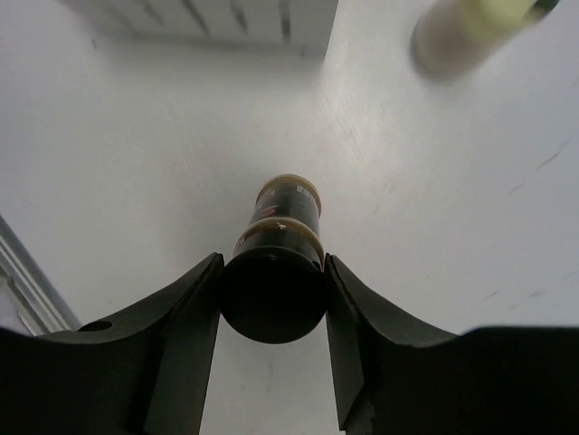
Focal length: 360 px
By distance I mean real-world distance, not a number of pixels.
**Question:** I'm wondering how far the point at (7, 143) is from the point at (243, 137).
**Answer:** The distance separating the point at (243, 137) and the point at (7, 143) is roughly 22.9 centimetres.

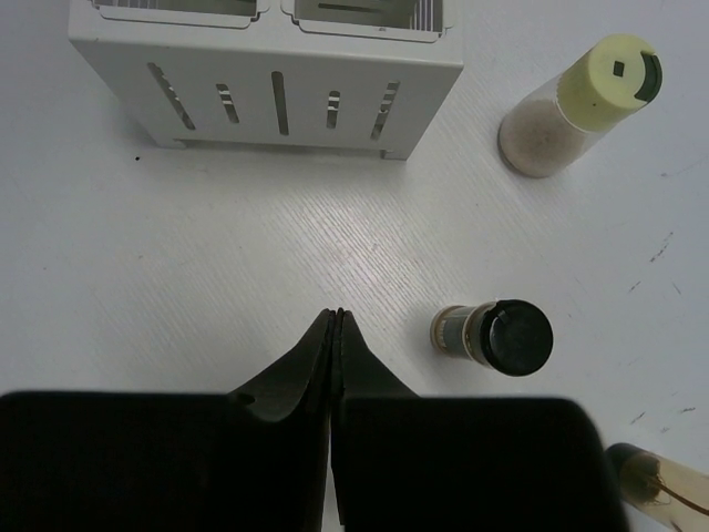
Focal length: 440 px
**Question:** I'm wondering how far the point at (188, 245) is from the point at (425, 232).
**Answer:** The distance separating the point at (425, 232) and the point at (188, 245) is roughly 17.9 centimetres.

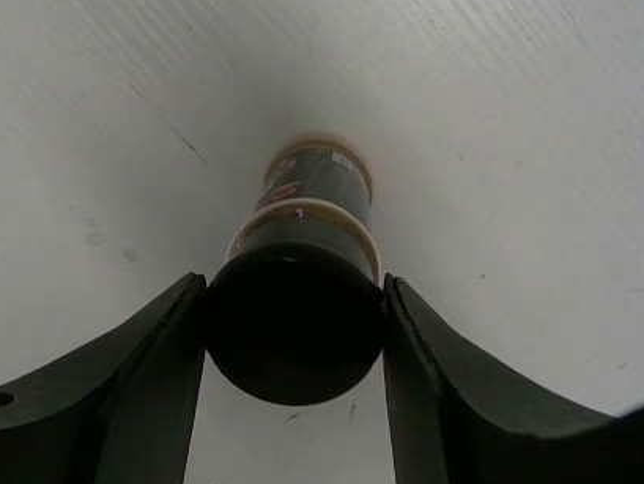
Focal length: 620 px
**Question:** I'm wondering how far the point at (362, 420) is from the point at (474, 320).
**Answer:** The distance separating the point at (474, 320) and the point at (362, 420) is roughly 6.8 centimetres.

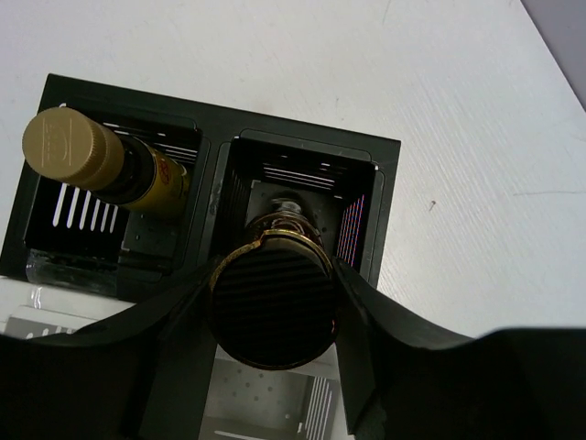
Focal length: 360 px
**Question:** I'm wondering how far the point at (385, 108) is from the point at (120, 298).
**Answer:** The distance separating the point at (120, 298) and the point at (385, 108) is roughly 26.4 centimetres.

